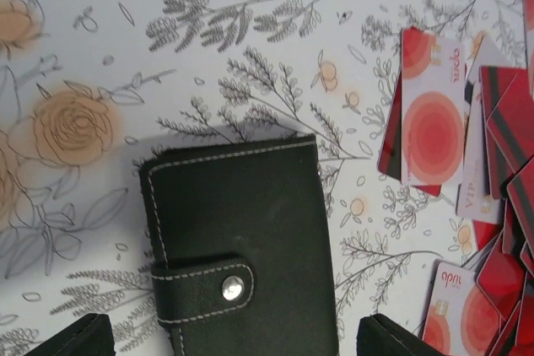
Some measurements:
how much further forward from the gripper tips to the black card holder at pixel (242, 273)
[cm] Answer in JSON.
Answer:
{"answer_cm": 4.5}
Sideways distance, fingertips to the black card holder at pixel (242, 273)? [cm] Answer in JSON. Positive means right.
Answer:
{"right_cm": 0.2}
